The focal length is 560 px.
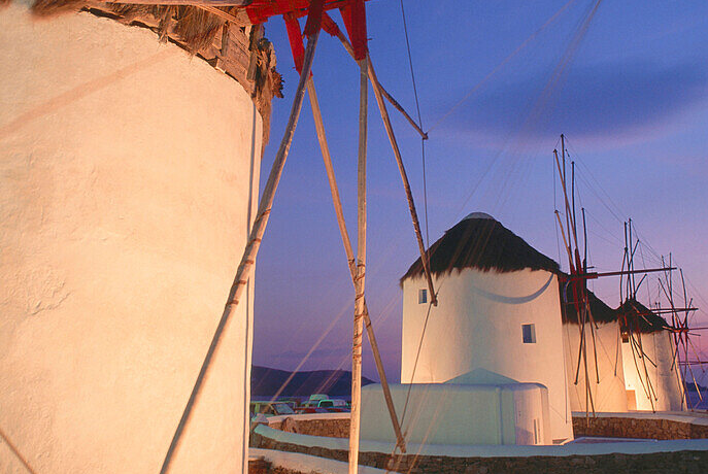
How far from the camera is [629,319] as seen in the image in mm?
24722

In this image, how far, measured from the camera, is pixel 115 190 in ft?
9.86

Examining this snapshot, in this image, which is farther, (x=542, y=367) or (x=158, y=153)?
(x=542, y=367)

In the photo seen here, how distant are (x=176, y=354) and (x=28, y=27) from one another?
74.8 inches

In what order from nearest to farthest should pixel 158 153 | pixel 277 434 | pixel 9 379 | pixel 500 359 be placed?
1. pixel 9 379
2. pixel 158 153
3. pixel 277 434
4. pixel 500 359

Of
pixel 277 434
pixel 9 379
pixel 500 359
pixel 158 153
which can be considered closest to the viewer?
pixel 9 379

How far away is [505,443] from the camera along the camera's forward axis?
10.8m

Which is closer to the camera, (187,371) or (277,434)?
(187,371)

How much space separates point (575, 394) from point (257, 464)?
53.0ft

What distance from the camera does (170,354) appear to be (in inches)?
125

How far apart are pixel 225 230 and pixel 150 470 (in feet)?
4.45

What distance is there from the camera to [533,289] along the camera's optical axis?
1528cm

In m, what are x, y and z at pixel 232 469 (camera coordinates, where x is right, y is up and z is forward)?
(-0.74, -1.40, 3.62)

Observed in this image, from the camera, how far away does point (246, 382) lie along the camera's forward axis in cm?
392

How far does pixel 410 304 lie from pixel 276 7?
1304 centimetres

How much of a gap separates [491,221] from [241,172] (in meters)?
13.6

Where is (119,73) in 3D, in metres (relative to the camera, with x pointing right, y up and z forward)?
(-1.29, 0.91, 3.06)

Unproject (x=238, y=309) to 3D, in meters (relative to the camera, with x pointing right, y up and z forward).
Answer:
(-0.71, -0.44, 3.56)

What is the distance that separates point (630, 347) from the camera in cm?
2476

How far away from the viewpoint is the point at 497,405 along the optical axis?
1098 cm

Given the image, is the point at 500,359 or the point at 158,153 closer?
the point at 158,153

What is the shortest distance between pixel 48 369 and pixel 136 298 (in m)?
0.50

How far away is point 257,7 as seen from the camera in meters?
3.87
